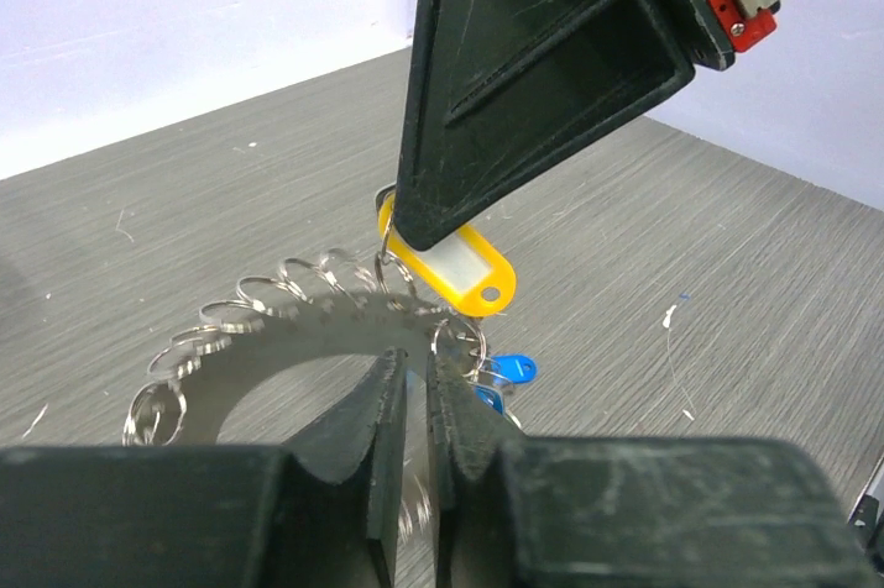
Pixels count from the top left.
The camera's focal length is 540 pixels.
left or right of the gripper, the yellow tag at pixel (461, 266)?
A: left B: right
B

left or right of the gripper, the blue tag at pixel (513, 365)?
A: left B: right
B

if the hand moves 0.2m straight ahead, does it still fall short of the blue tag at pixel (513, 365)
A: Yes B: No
B

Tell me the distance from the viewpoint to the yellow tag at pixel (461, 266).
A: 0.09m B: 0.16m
B

